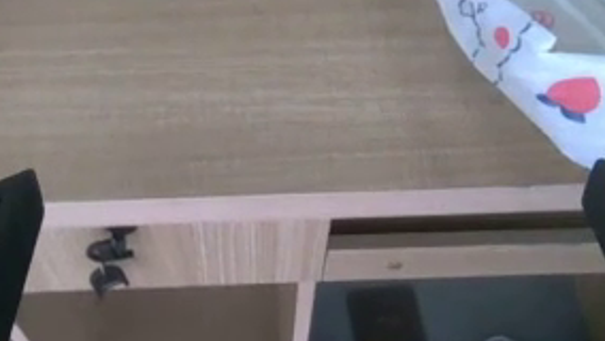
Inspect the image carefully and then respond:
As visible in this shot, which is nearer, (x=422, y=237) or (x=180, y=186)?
(x=180, y=186)

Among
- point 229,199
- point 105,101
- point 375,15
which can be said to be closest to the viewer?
point 229,199

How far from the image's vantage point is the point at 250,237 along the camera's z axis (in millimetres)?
499

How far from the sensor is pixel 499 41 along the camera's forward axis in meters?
0.387

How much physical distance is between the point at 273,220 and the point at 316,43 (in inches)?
5.22

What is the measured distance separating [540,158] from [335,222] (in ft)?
0.506

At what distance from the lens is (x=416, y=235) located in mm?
543

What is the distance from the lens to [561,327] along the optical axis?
116.6 cm

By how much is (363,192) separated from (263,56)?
13.2 centimetres

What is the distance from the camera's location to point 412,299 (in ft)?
3.891

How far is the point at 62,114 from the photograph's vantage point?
0.463m

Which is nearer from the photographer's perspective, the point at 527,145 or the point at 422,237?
the point at 527,145

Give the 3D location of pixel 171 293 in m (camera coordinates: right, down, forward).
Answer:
(-0.193, 0.182, 1.017)

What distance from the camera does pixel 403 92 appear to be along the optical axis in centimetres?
49.4

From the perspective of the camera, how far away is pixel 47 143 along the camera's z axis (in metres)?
0.448

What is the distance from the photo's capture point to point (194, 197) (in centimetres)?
42.9

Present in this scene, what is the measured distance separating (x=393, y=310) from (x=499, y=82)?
2.656 ft

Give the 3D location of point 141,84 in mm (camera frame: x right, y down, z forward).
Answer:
(-111, -58, 483)

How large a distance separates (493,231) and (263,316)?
52.7 cm

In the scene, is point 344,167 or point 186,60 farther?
point 186,60

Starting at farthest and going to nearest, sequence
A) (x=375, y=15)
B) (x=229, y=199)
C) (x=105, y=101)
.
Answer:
(x=375, y=15), (x=105, y=101), (x=229, y=199)

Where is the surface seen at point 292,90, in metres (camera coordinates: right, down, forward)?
(-0.008, -0.053, 0.488)

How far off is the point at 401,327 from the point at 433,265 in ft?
2.015
